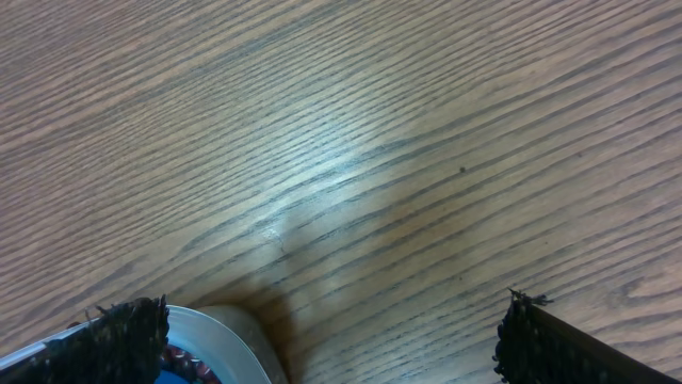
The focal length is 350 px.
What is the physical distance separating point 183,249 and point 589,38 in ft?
0.805

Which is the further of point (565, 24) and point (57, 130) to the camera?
point (57, 130)

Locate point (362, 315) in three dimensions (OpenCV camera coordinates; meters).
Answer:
(0.013, 0.067, 0.187)

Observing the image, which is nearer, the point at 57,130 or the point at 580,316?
the point at 580,316

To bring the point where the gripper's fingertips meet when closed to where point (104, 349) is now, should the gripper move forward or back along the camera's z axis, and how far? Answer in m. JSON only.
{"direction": "back", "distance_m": 0.025}

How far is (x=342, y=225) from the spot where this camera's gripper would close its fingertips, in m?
0.094

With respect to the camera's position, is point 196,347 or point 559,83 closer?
point 196,347

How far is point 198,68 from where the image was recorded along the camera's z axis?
0.637 feet

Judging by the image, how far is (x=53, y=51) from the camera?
0.659ft

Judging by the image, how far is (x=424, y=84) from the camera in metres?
0.184

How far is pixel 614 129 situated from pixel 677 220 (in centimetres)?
5.5

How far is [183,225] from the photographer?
0.195m

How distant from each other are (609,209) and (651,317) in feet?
0.191

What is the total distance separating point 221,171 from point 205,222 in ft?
0.099

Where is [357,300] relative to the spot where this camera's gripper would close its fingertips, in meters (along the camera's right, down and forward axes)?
(0.011, 0.024, 0.092)

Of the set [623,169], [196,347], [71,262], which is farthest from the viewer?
[71,262]

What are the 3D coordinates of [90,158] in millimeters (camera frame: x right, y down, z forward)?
(-144, -19, 199)

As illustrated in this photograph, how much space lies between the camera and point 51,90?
0.659 feet

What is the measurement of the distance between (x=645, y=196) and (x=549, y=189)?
4.7cm

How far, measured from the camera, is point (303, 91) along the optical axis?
0.189 m

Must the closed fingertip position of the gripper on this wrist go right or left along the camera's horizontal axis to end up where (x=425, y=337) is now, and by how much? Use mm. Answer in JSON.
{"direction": "right", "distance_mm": 47}

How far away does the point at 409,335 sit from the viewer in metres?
0.185

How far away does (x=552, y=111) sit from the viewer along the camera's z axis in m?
0.179

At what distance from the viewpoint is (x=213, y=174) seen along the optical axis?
193 mm

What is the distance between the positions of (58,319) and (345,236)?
0.176 metres

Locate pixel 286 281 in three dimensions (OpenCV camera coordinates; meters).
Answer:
(-0.029, 0.050, 0.190)

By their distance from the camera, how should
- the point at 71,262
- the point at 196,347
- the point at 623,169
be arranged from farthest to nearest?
the point at 71,262
the point at 623,169
the point at 196,347
